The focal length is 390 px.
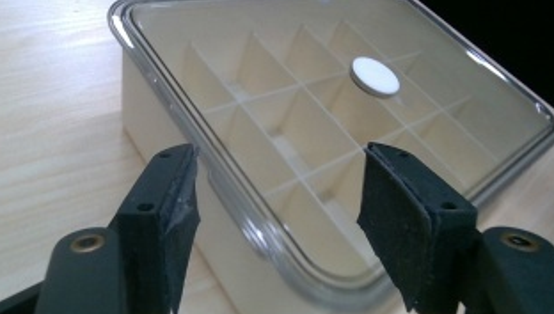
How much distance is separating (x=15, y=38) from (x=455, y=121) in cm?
35.1

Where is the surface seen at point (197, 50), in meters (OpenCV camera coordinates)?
(-0.054, -0.073, 0.259)

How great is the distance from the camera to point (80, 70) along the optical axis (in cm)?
27.7

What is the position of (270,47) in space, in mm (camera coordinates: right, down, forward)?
(-6, -94, 328)

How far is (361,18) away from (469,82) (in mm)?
114

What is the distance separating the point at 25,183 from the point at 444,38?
0.356m

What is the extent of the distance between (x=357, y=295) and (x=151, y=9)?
0.190 metres

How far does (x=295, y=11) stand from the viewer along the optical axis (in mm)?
317

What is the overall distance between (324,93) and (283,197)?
11.1cm

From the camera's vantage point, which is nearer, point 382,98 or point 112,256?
point 112,256

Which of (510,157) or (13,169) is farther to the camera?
(510,157)

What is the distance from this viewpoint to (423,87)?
1.200 feet

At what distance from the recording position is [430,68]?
0.366 metres

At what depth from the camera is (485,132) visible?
33.0cm

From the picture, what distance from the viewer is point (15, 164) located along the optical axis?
214mm

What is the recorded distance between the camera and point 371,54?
0.360 m

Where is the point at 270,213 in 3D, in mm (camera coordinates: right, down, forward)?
(-3, 23, 155)

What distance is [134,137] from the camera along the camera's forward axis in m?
0.247

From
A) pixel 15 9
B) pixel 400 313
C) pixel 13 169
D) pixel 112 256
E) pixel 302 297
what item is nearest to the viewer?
pixel 112 256

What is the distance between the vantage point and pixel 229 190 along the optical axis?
15.8 centimetres

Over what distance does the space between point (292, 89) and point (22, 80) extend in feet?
0.618

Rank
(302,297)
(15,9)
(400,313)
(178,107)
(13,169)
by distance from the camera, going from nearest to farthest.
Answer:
(302,297) < (178,107) < (13,169) < (400,313) < (15,9)

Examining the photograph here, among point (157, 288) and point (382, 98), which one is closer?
point (157, 288)
